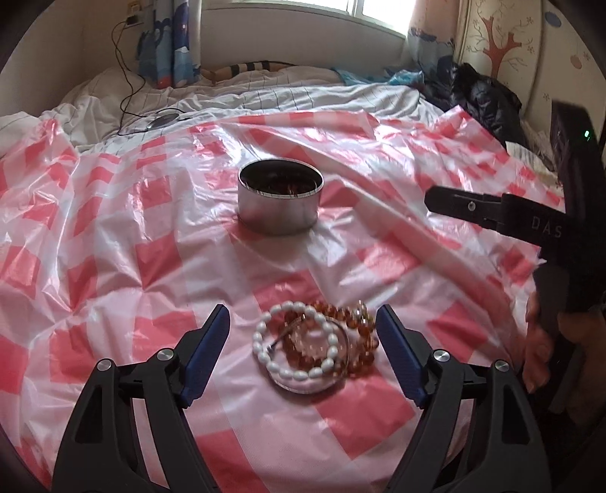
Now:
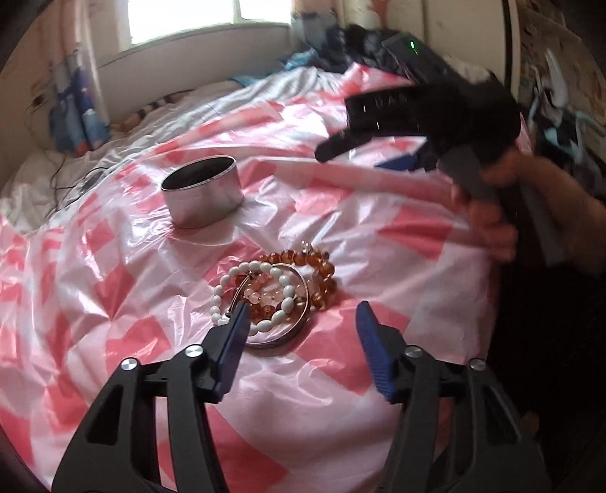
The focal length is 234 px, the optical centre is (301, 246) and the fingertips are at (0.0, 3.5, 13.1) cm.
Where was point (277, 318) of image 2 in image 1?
[314, 374]
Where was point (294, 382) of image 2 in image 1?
[307, 432]
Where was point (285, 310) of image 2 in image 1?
[324, 369]
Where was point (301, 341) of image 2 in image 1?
[325, 399]
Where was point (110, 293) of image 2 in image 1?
[150, 261]
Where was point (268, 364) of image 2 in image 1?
[291, 408]
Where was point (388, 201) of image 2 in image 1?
[447, 290]
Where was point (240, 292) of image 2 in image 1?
[288, 332]
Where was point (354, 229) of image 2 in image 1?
[407, 307]
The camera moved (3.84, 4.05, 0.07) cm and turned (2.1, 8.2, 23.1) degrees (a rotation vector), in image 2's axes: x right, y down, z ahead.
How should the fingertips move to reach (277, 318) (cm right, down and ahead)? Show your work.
In image 1: (314, 374)
Lens distortion: too large to triangulate
Depth ≈ 14.0 cm
Right of the camera = (x - centre x) · depth / focal length = (277 - 301) · 14.0 / 234 = -1.4 cm
Down from the camera = (y - centre y) · depth / focal length = (318 - 246) · 14.0 / 234 = 4.3 cm
Offset = (right, down, depth) - fingertips = (-1.4, 4.3, 14.0) - (0.0, 3.5, 13.1) = (-1.4, 0.8, 0.9) cm
Between the fingers? maybe
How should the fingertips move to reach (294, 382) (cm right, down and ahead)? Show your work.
In image 1: (307, 432)
Lens distortion: too large to triangulate
Depth ≈ 11.2 cm
Right of the camera ≈ -0.4 cm
Down from the camera ≈ 7.4 cm
Offset = (right, down, depth) - fingertips = (-0.4, 7.4, 11.2) - (0.0, 3.5, 13.1) = (-0.4, 3.9, -1.9) cm
Between the fingers? no
